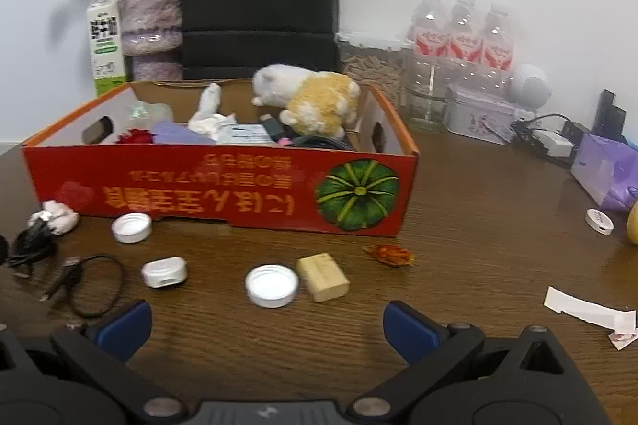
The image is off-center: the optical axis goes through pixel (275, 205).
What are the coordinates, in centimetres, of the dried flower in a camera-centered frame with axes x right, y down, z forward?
(8.3, 2.6, 23.4)
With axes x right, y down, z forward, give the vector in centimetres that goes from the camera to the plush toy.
(4.4, -11.4, 31.8)
